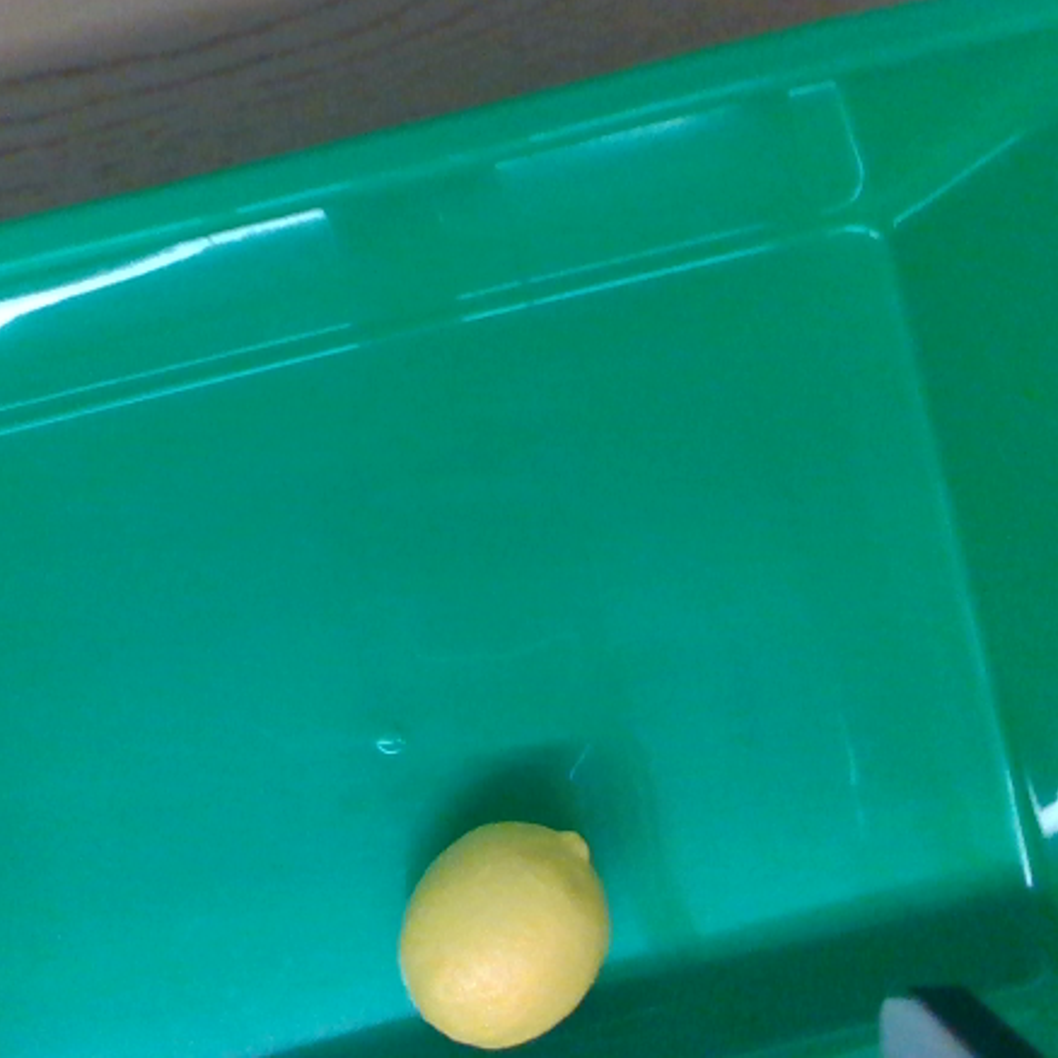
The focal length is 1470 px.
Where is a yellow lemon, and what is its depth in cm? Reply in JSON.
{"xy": [506, 933], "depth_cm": 38.4}
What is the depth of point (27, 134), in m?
0.43
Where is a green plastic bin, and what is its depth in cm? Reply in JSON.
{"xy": [351, 264], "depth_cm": 35.5}
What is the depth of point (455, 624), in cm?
43.2
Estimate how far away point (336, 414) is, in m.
0.43
